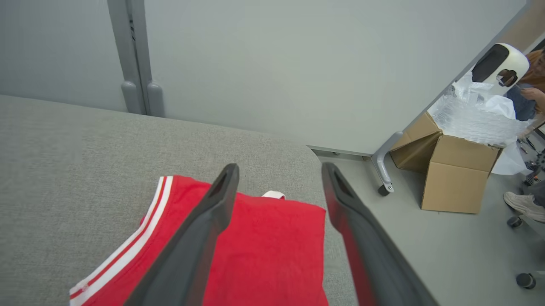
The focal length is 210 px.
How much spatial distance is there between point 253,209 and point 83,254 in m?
0.167

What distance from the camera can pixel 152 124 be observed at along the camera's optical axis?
0.311 metres

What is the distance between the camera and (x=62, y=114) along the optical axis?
0.271 m

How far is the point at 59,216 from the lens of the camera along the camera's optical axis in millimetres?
199

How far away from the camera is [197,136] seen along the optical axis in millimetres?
322

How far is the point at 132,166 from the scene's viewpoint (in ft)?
0.846

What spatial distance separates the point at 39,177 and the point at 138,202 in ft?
0.346

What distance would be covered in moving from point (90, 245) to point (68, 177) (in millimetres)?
83

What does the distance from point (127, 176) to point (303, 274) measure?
22.9cm

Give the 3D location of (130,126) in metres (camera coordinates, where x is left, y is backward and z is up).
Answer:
(0.202, -0.295, 0.035)

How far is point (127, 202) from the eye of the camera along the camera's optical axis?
0.231 meters

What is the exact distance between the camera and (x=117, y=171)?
24.7cm

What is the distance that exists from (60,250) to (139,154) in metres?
0.128

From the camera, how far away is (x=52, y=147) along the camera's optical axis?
0.237 m

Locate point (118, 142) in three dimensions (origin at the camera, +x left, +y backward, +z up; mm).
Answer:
(202, -272, 11)

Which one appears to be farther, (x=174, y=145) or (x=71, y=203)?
(x=174, y=145)

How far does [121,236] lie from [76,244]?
0.038 m

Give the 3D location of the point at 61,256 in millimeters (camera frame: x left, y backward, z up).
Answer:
(194, -181, -98)

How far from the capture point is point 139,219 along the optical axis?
0.225 meters

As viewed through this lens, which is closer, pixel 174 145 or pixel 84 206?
pixel 84 206
